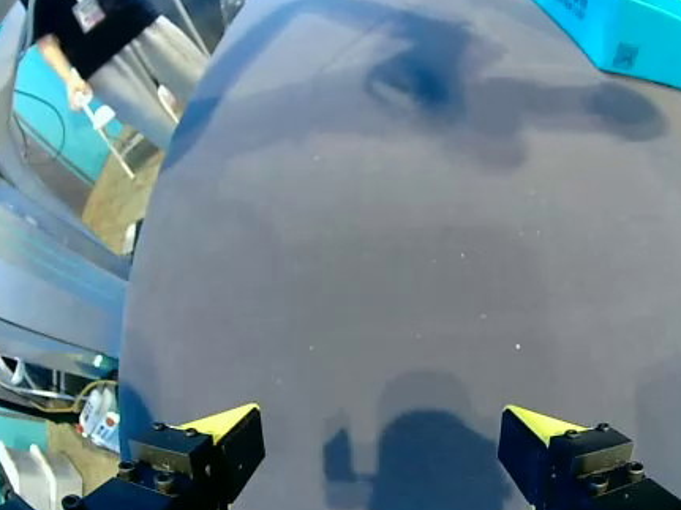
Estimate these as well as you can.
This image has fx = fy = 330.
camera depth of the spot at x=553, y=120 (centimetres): 29.5
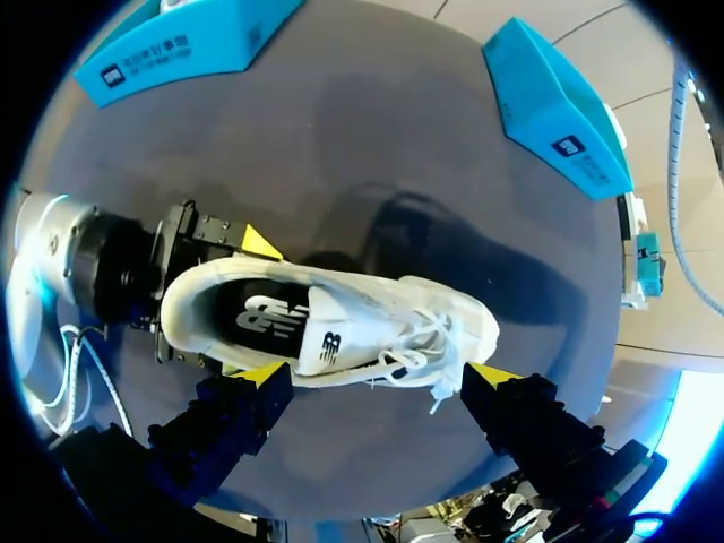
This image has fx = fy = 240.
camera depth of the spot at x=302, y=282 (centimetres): 13.1
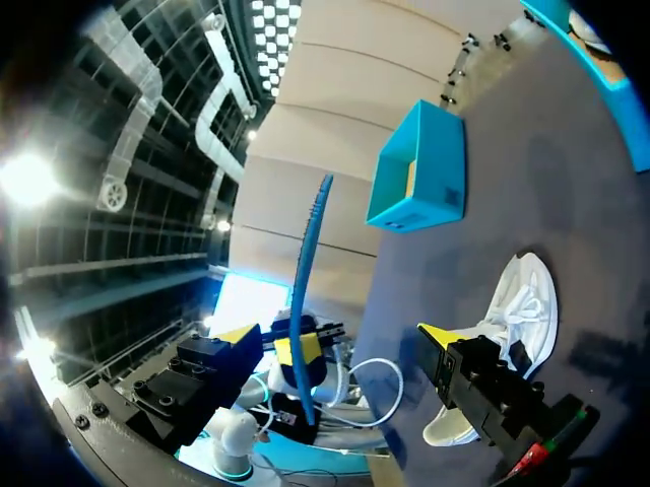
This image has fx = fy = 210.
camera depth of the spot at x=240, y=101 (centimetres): 499.1
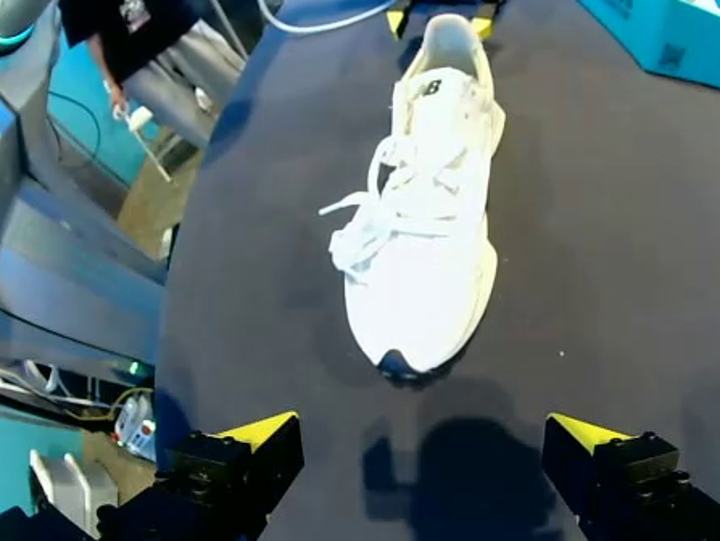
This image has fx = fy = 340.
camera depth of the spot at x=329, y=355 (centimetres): 26.5
